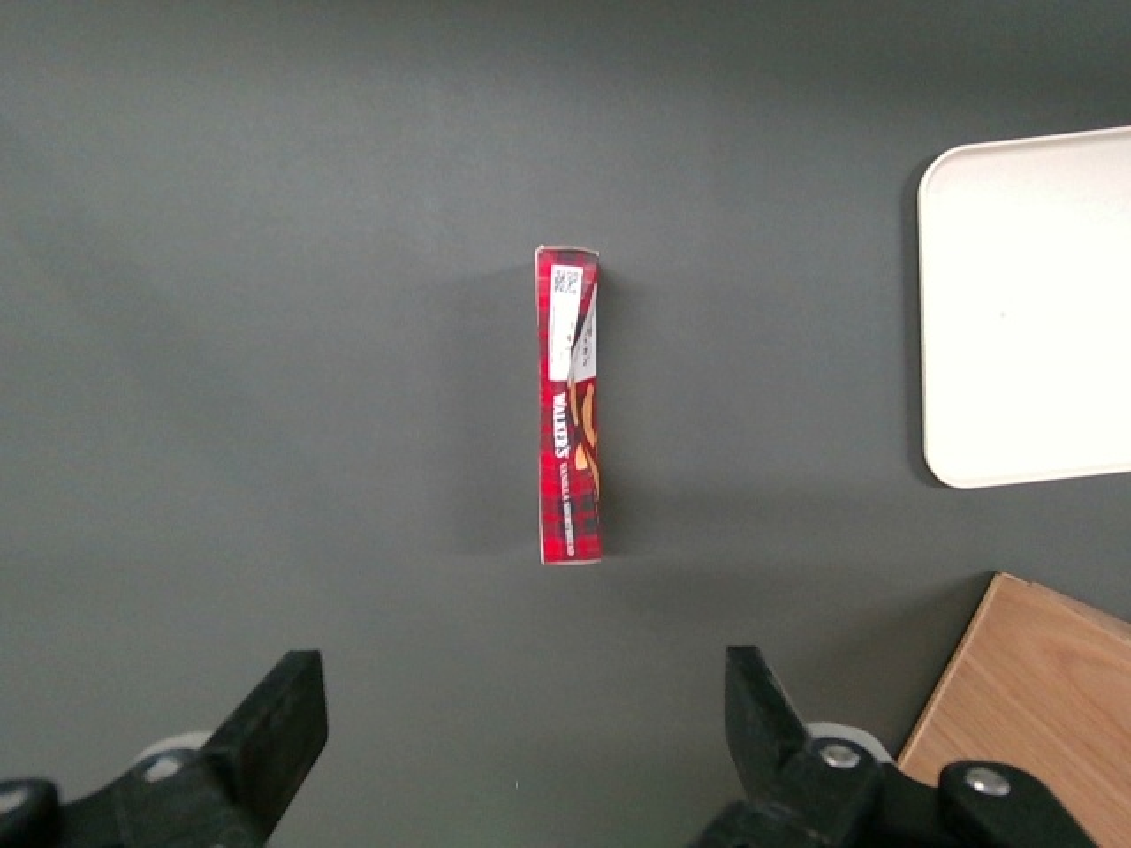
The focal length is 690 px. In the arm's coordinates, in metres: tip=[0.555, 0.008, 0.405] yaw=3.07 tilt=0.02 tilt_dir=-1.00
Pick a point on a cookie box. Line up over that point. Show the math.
Cookie box: at (566, 407)
Going straight down, the gripper lands at: (554, 447)
Error right in the picture ~ 0.008 m
Error up in the picture ~ 0.026 m
Picture right, in the arm's axes = (cos(yaw), sin(yaw)) = (cos(3.07), sin(3.07)) = (-0.997, 0.072)
Picture up, in the arm's axes = (-sin(yaw), cos(yaw)) = (-0.072, -0.997)
Move = error right * picture right + error up * picture up = 0.008 * (-0.997, 0.072) + 0.026 * (-0.072, -0.997) = (-0.010, -0.025) m
New position = tip + move = (0.555, 0.008) + (-0.010, -0.025) = (0.545, -0.017) m
Distance to move = sqrt((-0.010)**2 + (-0.025)**2) = 0.027 m
Lined up already (within 0.02 m)? 0.027 >= 0.02, so no
